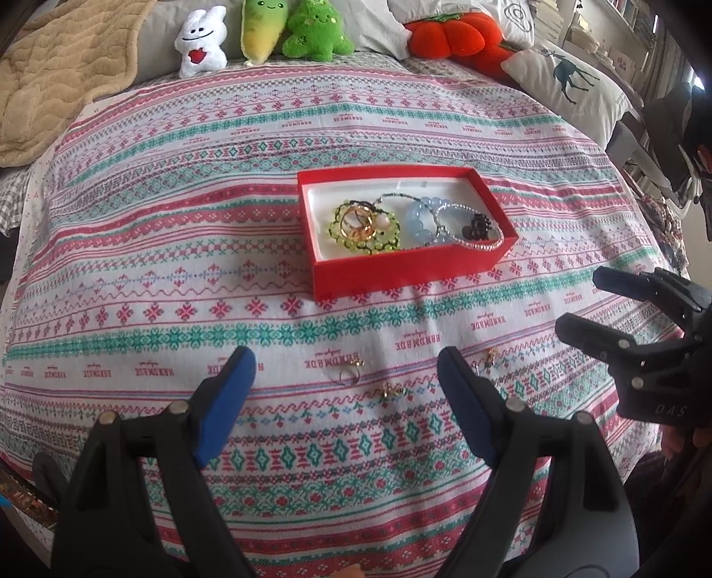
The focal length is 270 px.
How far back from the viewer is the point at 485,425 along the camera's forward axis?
0.07m

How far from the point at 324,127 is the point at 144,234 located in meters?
0.26

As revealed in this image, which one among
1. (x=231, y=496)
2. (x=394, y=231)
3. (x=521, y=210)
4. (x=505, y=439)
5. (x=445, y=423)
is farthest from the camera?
(x=521, y=210)

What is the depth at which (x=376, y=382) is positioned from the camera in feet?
0.63

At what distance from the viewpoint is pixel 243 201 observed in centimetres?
24.9

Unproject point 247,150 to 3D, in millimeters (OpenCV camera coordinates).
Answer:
(-112, -150, 279)

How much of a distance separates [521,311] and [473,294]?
5.9cm

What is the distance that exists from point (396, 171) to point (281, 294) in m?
0.15

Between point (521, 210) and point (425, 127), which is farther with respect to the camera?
point (425, 127)

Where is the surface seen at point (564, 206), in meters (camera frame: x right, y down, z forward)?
(0.357, -0.118, 0.324)

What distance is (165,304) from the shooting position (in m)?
0.19

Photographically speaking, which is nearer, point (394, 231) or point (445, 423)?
point (445, 423)

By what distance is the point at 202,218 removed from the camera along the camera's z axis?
9.14 inches

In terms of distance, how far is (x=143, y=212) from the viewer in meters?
0.23

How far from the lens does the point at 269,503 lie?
0.426 feet

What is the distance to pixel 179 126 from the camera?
30.3 centimetres

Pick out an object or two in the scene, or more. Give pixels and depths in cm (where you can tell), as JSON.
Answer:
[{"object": "green beaded bracelet", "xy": [363, 229]}, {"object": "red box", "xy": [402, 265], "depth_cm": 20.0}, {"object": "ring", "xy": [349, 371]}, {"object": "blue bead bracelet", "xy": [421, 218]}, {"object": "gold earring", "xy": [392, 390], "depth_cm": 18.7}, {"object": "patterned bedcover", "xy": [177, 248], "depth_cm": 21.5}]

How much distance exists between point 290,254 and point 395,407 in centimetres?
15.4
